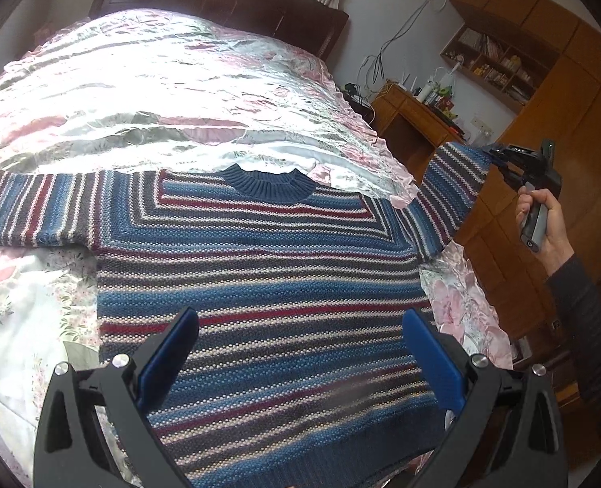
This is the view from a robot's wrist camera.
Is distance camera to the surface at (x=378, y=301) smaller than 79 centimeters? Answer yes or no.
yes

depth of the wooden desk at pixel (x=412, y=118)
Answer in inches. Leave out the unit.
67.0

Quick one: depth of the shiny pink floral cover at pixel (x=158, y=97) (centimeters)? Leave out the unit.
49.3

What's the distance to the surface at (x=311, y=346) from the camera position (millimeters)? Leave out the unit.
280

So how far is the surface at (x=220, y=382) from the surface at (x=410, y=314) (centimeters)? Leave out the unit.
19.9

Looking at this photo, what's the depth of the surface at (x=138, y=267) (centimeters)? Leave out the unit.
25.0

